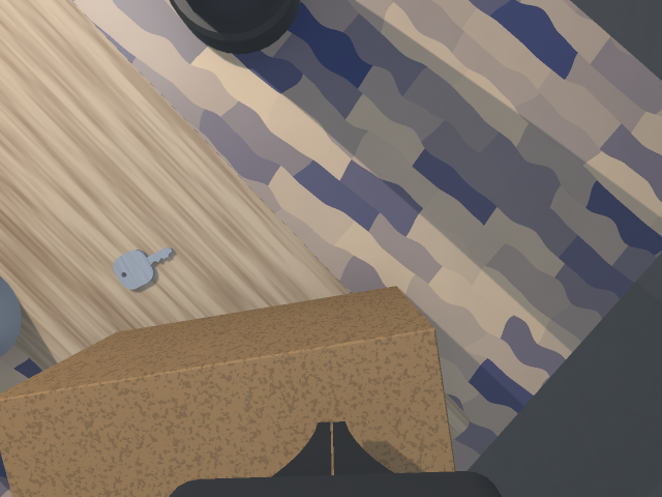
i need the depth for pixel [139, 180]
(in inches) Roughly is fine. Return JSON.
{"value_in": 10}
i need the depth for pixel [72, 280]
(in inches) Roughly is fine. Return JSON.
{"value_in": 10}
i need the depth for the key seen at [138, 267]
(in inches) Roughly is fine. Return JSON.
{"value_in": 10}
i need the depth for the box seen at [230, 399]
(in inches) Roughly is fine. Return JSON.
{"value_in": 6}
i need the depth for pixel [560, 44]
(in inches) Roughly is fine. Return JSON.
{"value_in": 9}
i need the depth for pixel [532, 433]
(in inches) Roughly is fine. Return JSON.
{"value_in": 45}
